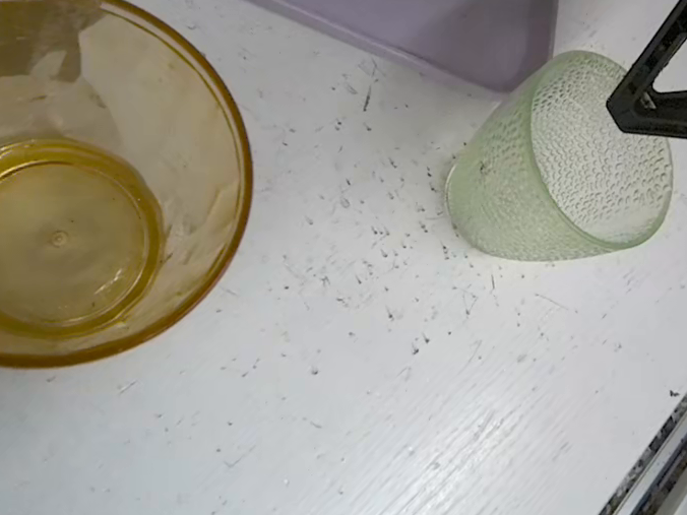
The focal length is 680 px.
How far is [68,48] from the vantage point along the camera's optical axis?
0.201 m

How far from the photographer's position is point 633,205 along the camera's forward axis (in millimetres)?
244

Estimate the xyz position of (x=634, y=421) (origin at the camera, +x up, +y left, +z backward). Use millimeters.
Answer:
(-77, -146, -323)

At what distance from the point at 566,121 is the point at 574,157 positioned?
13 mm

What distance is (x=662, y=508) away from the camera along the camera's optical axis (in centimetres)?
32.6

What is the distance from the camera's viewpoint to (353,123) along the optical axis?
0.298 metres

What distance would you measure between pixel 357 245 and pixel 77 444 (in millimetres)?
113

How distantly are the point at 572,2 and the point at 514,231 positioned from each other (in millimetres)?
165

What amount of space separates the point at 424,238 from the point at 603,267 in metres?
0.101

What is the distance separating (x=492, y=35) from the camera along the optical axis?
0.326m

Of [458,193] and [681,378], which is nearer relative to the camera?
[458,193]

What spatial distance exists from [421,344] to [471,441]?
1.75 inches

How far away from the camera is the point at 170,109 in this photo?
213mm

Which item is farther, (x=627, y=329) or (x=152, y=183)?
(x=627, y=329)

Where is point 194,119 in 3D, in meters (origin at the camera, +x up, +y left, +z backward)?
(0.036, 0.038, -0.204)

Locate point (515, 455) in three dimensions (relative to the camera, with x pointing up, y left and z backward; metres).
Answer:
(-0.082, -0.078, -0.300)

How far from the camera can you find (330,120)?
29.5cm

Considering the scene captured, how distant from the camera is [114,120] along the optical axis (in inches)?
9.36

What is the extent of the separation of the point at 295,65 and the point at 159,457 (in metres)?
0.147

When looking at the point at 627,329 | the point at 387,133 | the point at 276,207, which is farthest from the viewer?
the point at 627,329

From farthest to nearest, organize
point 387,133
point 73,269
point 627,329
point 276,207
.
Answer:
1. point 627,329
2. point 387,133
3. point 276,207
4. point 73,269

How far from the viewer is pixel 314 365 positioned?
27.8cm
